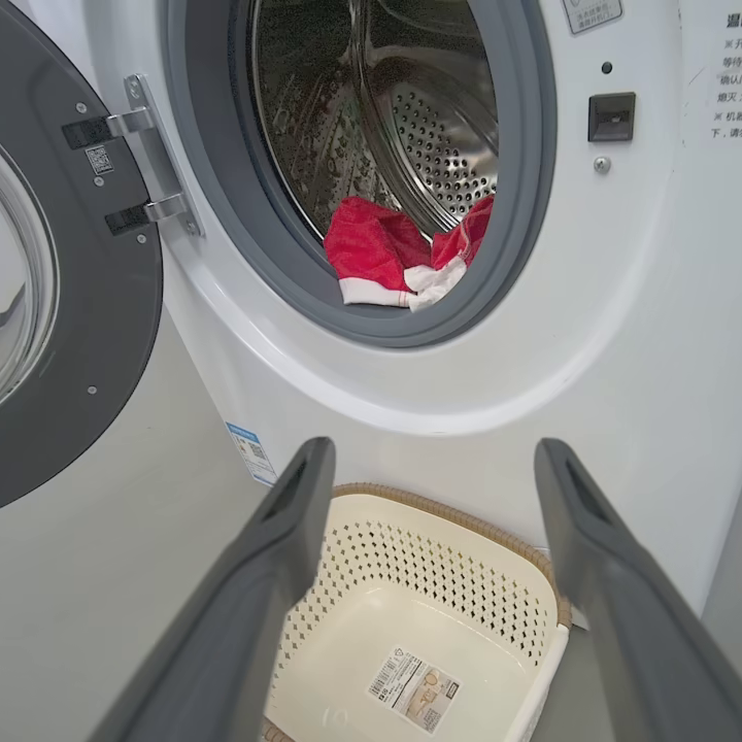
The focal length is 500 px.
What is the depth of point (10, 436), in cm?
44.1
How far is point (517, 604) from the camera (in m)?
0.465
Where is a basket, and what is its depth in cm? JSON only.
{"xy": [425, 635], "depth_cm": 52.3}
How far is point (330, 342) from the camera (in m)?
0.495
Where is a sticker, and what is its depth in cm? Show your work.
Pixel: (415, 688)
Edge pixels: (381, 668), (447, 709)
Size in the image = sqrt((447 - 381)^2 + (709 - 668)^2) = 78 px
True size: about 7.5 cm
Depth = focal length * true size / size in the image = 500 * 7.5 / 78 = 48.1 cm
